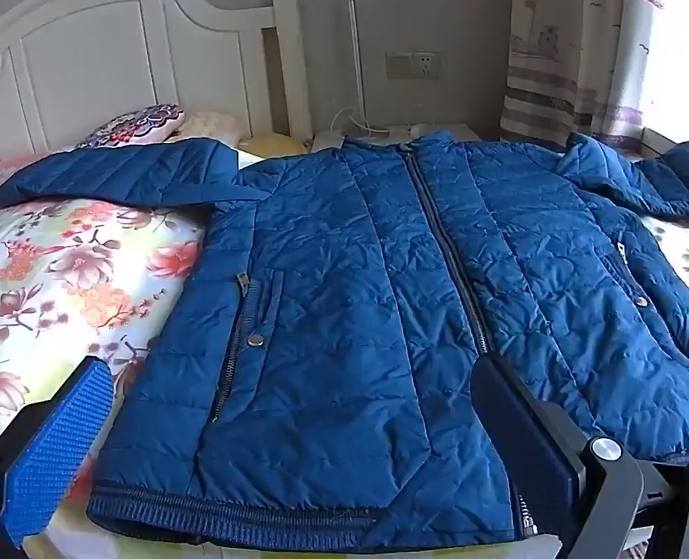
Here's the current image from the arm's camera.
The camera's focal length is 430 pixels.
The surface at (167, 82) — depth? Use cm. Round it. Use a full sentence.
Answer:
The depth of the surface at (167, 82) is 120 centimeters.
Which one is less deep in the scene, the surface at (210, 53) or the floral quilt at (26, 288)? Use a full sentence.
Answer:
Comparing the surface at (210, 53) and the floral quilt at (26, 288), the smaller distance from the camera belongs to the floral quilt at (26, 288).
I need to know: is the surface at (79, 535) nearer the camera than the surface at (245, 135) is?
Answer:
yes
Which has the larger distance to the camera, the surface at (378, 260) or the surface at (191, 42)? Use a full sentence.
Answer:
Seen from the camera, of the surface at (378, 260) and the surface at (191, 42) the further one is the surface at (191, 42).
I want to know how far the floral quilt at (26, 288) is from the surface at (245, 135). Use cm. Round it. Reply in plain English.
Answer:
Straight-line distance, the floral quilt at (26, 288) to the surface at (245, 135): 108 centimeters.
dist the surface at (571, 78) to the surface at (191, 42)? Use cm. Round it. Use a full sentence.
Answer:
From the surface at (571, 78) to the surface at (191, 42) it is 112 centimeters.
